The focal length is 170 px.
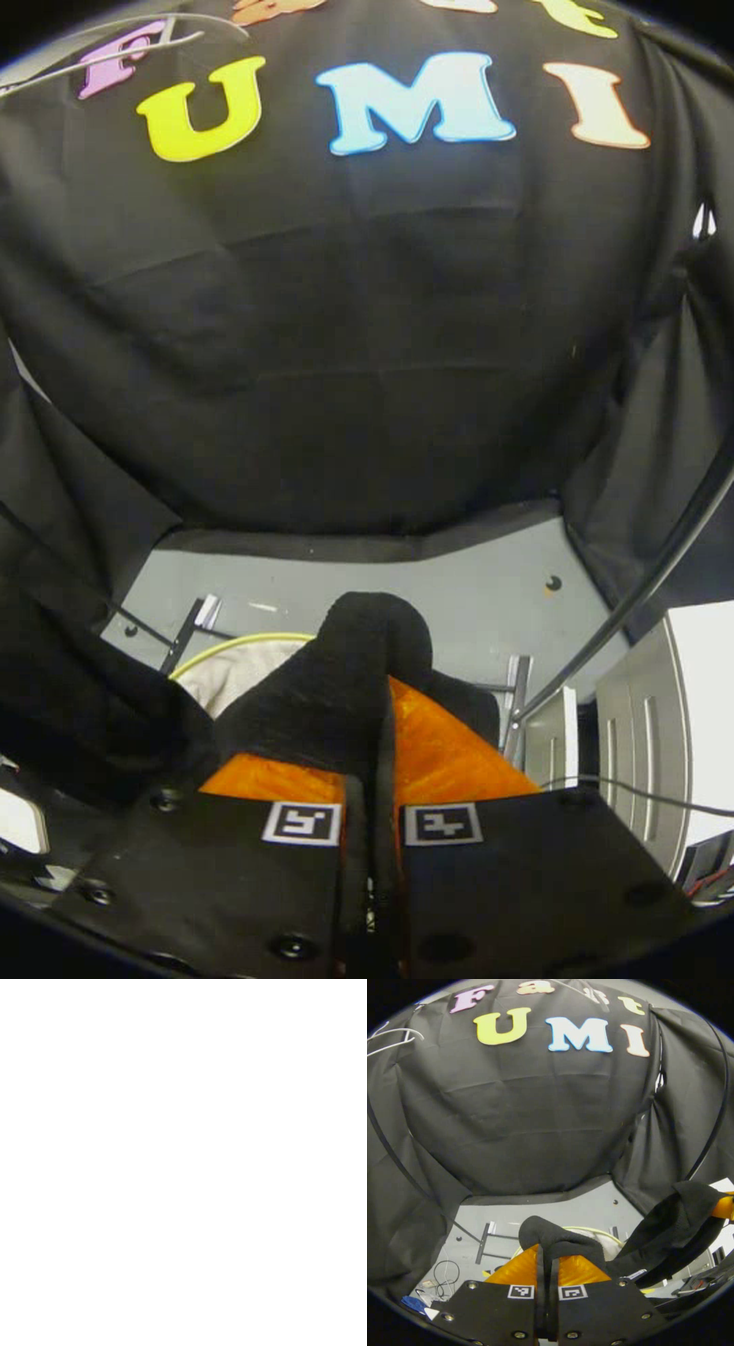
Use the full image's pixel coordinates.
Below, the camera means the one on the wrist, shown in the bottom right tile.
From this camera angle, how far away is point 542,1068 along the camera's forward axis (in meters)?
0.687

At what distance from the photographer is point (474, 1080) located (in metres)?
0.672

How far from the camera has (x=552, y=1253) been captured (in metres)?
0.113

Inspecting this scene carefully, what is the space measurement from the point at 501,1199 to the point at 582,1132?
2.654 feet

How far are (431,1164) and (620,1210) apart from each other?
1373mm

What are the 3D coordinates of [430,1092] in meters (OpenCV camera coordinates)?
(-0.665, -0.455, 0.642)

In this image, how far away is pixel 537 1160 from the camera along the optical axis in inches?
40.54

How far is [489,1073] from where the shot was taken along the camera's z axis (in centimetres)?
66.6

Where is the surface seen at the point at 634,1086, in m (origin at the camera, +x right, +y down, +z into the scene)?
(0.508, -0.517, 0.784)

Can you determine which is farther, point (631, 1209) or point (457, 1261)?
point (631, 1209)

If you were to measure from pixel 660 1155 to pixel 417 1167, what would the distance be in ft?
5.296

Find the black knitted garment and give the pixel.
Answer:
(669, 1224)

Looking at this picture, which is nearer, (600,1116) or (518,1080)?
(518,1080)

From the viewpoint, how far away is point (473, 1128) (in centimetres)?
83.3

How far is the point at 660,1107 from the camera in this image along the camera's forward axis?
2.767 ft

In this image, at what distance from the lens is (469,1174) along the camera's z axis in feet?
3.393

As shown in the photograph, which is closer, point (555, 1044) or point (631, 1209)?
point (555, 1044)

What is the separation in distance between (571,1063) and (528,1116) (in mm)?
399
